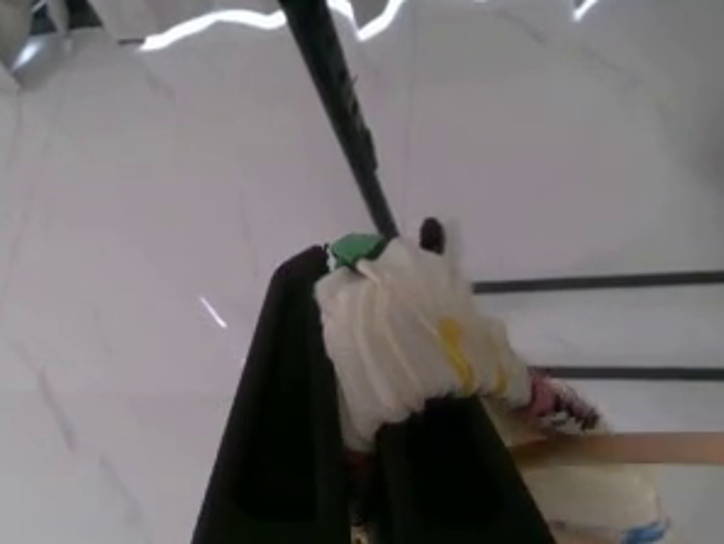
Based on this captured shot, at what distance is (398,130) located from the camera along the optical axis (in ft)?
5.002

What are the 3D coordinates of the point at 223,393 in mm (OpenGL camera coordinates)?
(-238, -209, -1334)

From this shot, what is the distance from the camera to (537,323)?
129.9cm

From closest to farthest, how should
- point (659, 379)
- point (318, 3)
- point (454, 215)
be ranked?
point (318, 3) < point (659, 379) < point (454, 215)

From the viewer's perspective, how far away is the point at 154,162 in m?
1.601

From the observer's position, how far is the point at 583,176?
140.4cm

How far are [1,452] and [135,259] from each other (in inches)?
17.18

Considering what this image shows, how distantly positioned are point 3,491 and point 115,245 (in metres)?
0.508

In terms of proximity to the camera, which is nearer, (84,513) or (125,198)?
(84,513)

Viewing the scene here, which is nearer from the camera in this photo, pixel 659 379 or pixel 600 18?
pixel 659 379

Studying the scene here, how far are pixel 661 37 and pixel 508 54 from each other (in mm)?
264

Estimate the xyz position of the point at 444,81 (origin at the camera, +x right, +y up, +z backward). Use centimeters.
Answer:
(15.4, 36.1, -155.1)

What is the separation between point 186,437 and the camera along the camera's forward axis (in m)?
1.324

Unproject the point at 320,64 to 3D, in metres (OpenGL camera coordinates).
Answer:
(-0.040, 0.195, -0.756)

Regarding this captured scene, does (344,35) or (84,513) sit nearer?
(84,513)

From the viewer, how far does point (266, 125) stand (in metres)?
1.583

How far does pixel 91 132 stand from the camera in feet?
5.477

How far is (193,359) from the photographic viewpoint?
138.7 centimetres

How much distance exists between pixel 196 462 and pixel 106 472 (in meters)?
0.171

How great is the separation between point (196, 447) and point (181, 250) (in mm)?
392

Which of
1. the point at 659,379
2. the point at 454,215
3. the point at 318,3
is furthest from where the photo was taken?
the point at 454,215

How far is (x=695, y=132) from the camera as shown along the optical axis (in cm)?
139.7

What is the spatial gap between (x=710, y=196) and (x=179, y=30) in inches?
43.84
